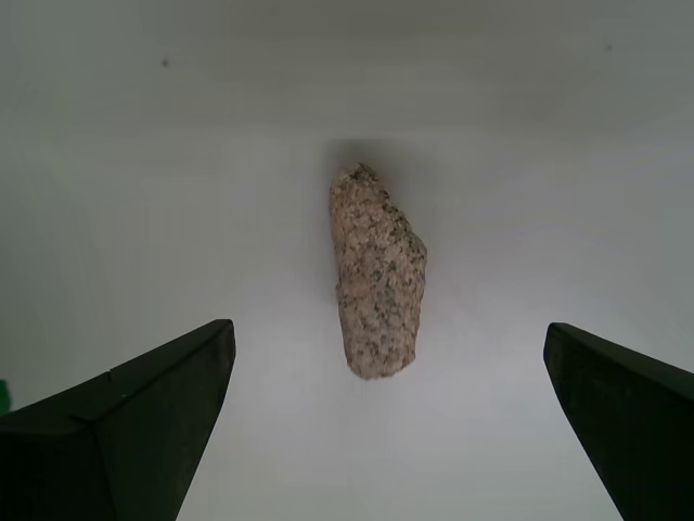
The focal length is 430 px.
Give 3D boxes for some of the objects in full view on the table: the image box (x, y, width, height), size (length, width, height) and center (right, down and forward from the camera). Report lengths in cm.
speckled granite stone: [330, 164, 97, 215], [6.5, 2.8, 4.0], [1.0, 0.2, 14.5] cm

